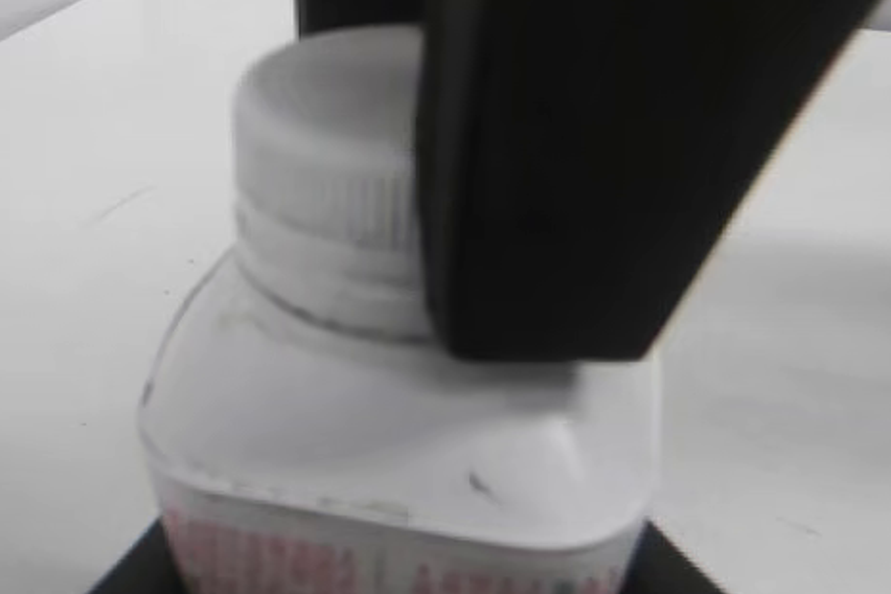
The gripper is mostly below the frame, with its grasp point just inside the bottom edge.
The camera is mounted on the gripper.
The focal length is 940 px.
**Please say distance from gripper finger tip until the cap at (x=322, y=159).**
About 6.0 cm.

